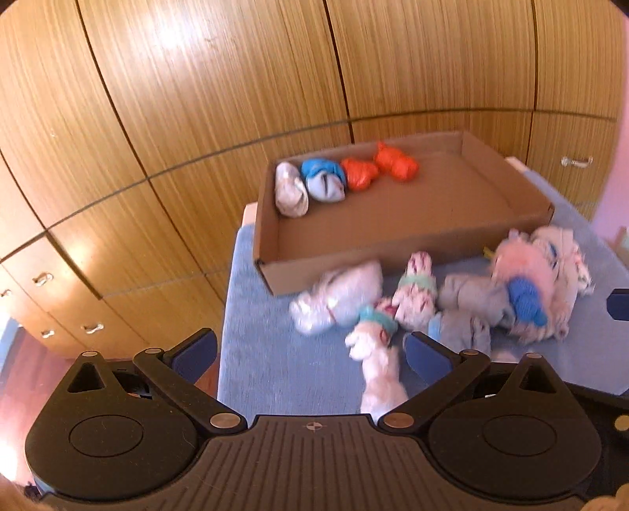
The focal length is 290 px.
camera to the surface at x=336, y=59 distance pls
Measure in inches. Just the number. 12.5
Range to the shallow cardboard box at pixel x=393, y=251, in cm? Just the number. 26.8
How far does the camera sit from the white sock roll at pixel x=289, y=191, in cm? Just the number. 36.6
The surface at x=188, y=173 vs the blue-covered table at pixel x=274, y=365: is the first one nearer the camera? No
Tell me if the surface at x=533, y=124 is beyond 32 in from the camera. No
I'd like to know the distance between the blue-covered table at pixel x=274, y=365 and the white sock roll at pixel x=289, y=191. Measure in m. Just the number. 0.217
